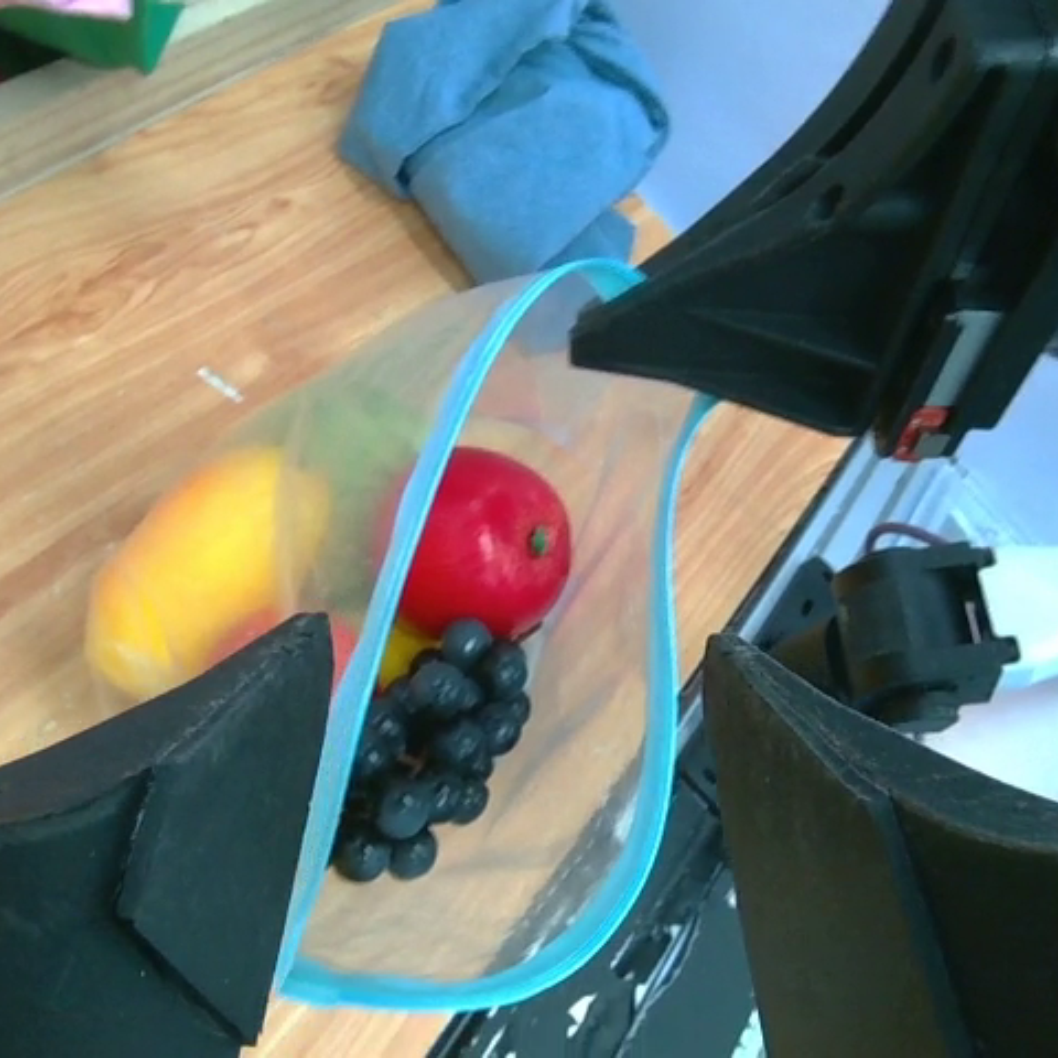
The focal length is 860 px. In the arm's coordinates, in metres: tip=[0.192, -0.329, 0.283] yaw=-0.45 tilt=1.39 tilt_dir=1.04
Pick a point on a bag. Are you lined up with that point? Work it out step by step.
Bag: at (556, 869)
Going straight down, the gripper lands at: (248, 850)
Offset right in the picture ≈ 0.061 m
Offset up in the picture ≈ -0.021 m
Picture right, in the arm's axes = (cos(yaw), sin(yaw)) = (cos(-0.45), sin(-0.45)) = (0.900, -0.435)
Picture up, in the arm's axes = (-sin(yaw), cos(yaw)) = (0.435, 0.900)
Move = offset right × picture right + offset up × picture up = 0.061 × (0.900, -0.435) + (-0.021) × (0.435, 0.900) = (0.046, -0.045) m
Goal = tip + move = (0.192, -0.329) + (0.046, -0.045) = (0.238, -0.374) m
Distance to move = √(0.046² + (-0.045)²) = 0.064 m
Lined up (within 0.02 m)? 0.064 ≥ 0.02, so no
